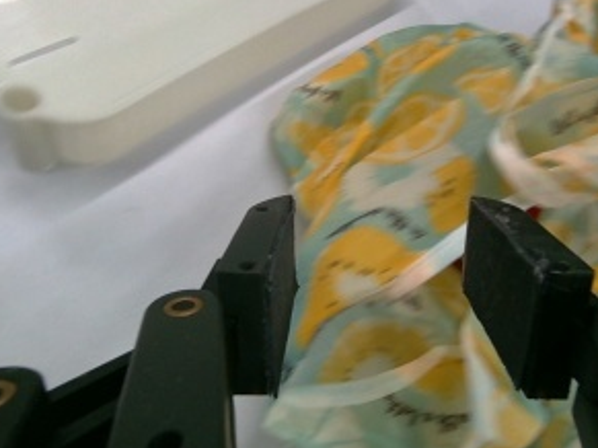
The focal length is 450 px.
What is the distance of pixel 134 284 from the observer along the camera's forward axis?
0.641 feet

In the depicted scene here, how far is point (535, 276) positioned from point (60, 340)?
0.17 meters

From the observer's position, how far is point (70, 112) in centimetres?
22.5

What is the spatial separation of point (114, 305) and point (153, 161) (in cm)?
7.4

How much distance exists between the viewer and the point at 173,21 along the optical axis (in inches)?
10.75

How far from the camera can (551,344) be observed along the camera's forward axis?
75 millimetres

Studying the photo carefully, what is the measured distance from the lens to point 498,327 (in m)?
0.09

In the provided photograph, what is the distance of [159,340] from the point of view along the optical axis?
0.07 meters

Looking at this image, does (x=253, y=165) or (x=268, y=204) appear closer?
(x=268, y=204)

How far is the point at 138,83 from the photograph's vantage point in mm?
245

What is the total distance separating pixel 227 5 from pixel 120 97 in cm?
10.6

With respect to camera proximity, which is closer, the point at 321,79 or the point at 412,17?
the point at 321,79

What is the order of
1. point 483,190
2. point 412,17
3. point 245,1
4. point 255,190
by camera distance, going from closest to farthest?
point 483,190
point 255,190
point 245,1
point 412,17

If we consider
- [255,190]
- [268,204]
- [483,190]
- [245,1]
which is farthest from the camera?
[245,1]

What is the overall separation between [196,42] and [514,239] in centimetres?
24.2

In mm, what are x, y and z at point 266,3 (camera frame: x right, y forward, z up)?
(-22, 307, 151)

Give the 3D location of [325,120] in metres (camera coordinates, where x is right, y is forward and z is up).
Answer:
(0.015, 0.238, 0.055)

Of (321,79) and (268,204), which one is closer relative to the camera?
(268,204)

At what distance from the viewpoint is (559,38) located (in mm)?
199

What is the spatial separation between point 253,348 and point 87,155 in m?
0.16

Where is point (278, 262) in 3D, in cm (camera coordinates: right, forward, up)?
(-0.4, 8.9, -0.8)

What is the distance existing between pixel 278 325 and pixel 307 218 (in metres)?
0.13

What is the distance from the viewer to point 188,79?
0.21 meters
